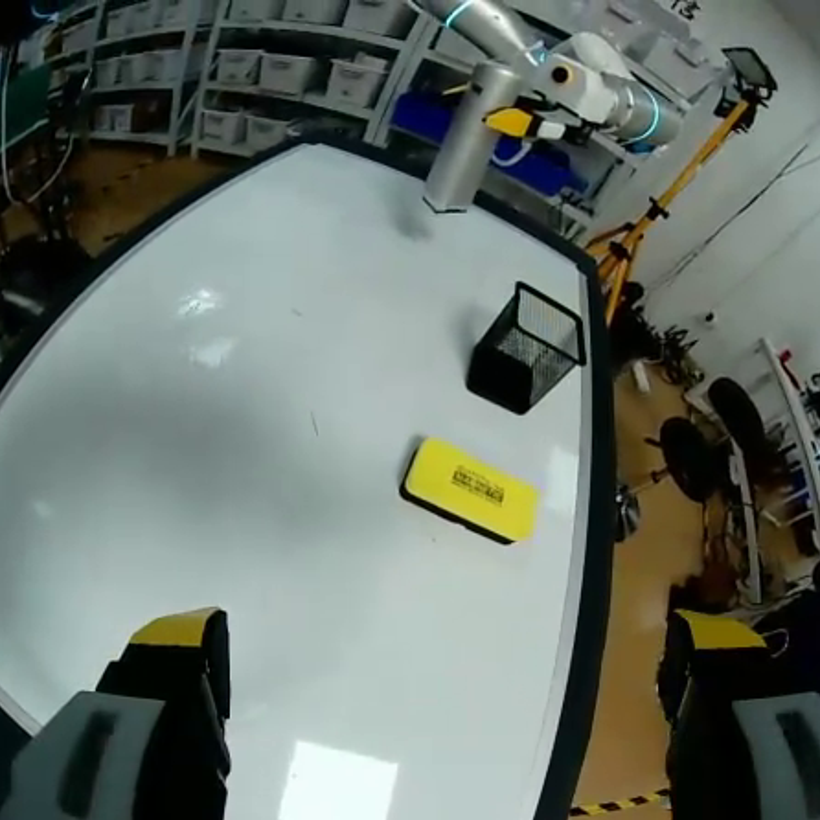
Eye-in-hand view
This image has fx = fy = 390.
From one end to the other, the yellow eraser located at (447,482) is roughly 11.4 centimeters.
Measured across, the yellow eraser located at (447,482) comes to 5.2 centimeters.
